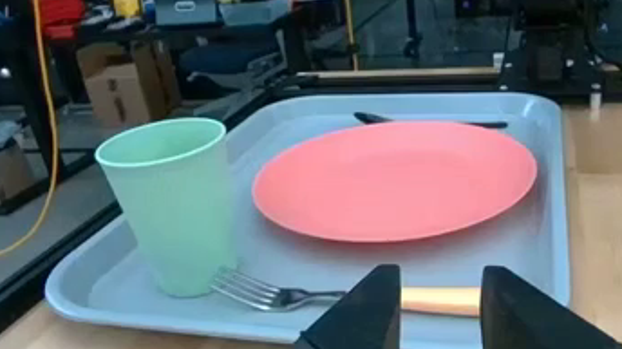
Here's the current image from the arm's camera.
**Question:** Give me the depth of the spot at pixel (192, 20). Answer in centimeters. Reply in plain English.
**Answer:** From the lens, the spot at pixel (192, 20) is about 225.2 centimeters away.

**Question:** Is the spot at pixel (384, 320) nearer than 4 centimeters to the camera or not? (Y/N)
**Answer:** N

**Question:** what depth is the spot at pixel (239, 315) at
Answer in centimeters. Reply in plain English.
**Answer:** From the lens, the spot at pixel (239, 315) is about 42.8 centimeters away.

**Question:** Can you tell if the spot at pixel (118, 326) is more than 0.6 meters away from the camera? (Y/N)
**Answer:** N

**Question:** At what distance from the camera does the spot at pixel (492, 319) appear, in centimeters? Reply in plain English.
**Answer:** Along the camera's viewing axis, the spot at pixel (492, 319) is 8.9 centimeters out.

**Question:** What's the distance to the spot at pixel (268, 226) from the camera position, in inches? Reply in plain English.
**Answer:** Looking through the camera, the spot at pixel (268, 226) is about 21.2 inches away.

